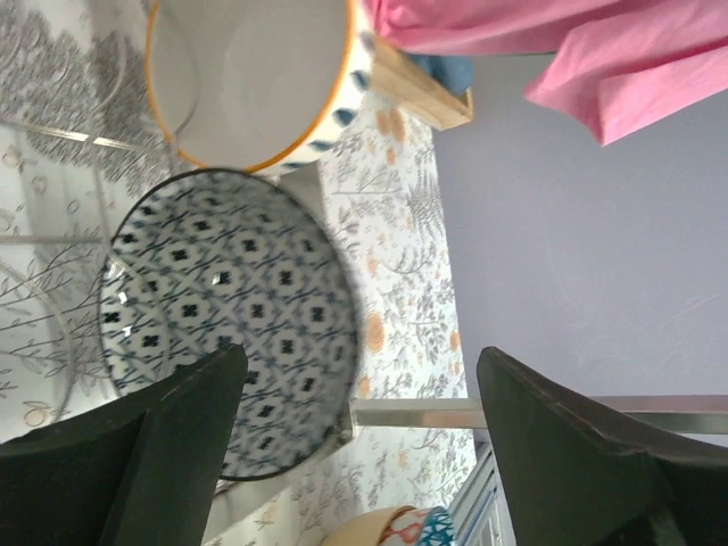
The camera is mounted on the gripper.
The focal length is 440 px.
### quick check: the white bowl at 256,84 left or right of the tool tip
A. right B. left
B

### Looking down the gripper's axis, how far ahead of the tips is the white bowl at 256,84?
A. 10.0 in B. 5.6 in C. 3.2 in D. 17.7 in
B

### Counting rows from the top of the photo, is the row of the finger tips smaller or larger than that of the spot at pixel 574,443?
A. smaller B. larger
A

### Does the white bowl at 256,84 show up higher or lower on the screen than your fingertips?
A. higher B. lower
A

